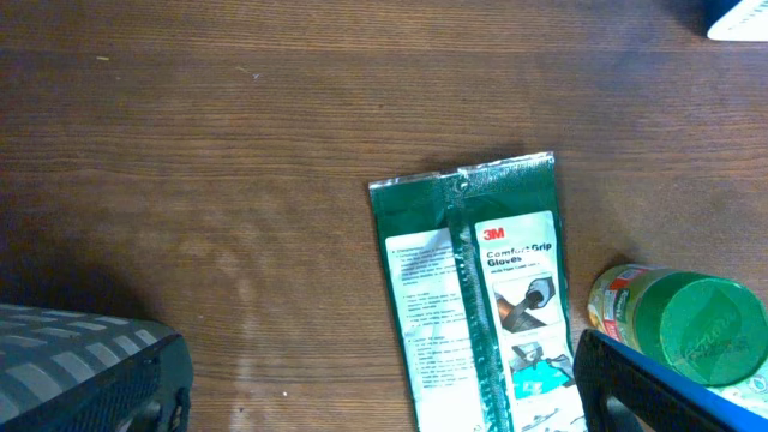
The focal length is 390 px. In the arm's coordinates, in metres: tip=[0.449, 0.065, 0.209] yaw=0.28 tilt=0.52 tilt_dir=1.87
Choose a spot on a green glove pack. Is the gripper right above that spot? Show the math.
Green glove pack: at (468, 220)
Where the gripper would land: (385, 277)
Gap right in the picture: about 0.063 m
Gap up in the picture: about 0.044 m
Picture right, in the arm's axes = (cos(yaw), sin(yaw)) = (cos(0.28), sin(0.28)) = (0.961, 0.276)
Picture up, in the arm's axes = (-sin(yaw), cos(yaw)) = (-0.276, 0.961)
Move = gap right * picture right + gap up * picture up = 0.063 * (0.961, 0.276) + 0.044 * (-0.276, 0.961) = (0.048, 0.060) m
Target = tip + move = (0.449, 0.065) + (0.048, 0.060) = (0.497, 0.125) m
Distance to move = sqrt(0.048^2 + 0.060^2) = 0.077 m
Lined up (within 0.02 m)? 0.077 >= 0.02, so no
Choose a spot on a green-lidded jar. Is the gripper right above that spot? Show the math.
Green-lidded jar: at (687, 316)
Where the gripper would land: (385, 277)
Gap right in the picture: about 0.178 m
Gap up in the picture: about -0.015 m
Picture right, in the arm's axes = (cos(yaw), sin(yaw)) = (cos(0.28), sin(0.28)) = (0.961, 0.276)
Picture up, in the arm's axes = (-sin(yaw), cos(yaw)) = (-0.276, 0.961)
Move = gap right * picture right + gap up * picture up = 0.178 * (0.961, 0.276) + (-0.015) * (-0.276, 0.961) = (0.175, 0.035) m
Target = tip + move = (0.449, 0.065) + (0.175, 0.035) = (0.624, 0.100) m
Distance to move = sqrt(0.175^2 + 0.035^2) = 0.178 m
Lined up (within 0.02 m)? 0.178 >= 0.02, so no
